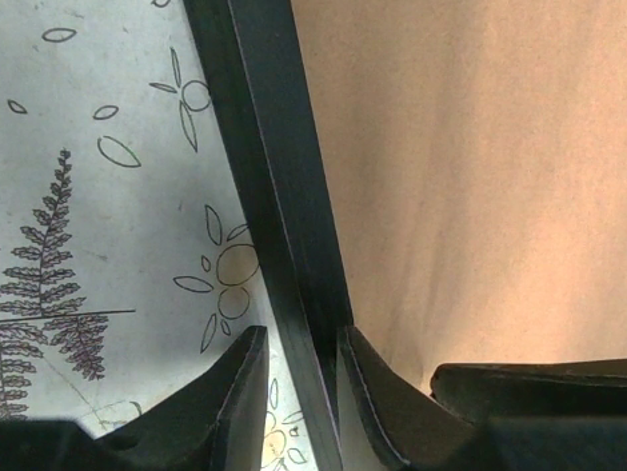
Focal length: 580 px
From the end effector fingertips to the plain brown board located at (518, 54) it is 12cm.
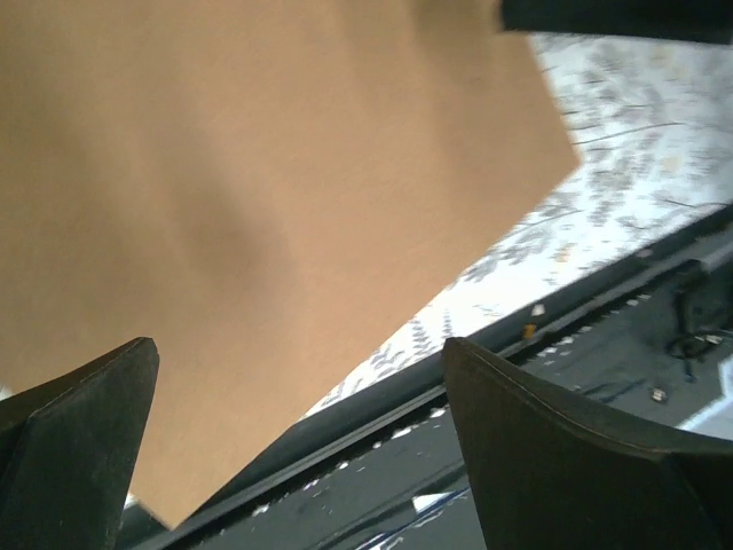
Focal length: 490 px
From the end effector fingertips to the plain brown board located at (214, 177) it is 10cm.
